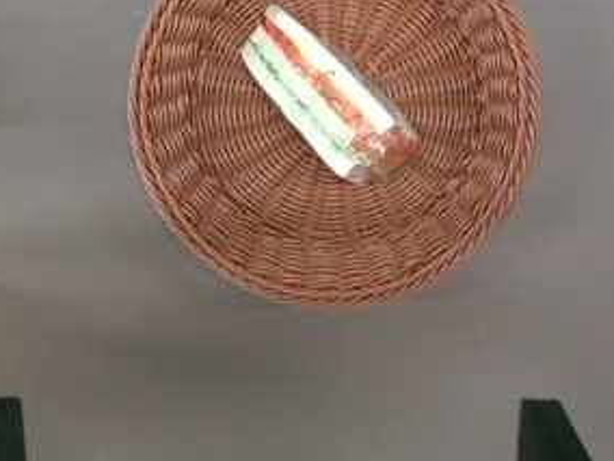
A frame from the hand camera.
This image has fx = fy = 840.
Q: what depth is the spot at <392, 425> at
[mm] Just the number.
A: 679
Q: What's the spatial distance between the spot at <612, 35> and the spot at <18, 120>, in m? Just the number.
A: 0.445
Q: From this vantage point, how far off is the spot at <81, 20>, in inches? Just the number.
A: 23.8
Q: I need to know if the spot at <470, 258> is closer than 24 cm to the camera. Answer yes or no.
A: no
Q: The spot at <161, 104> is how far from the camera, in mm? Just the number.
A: 569
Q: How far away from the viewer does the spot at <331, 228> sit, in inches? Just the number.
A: 24.5
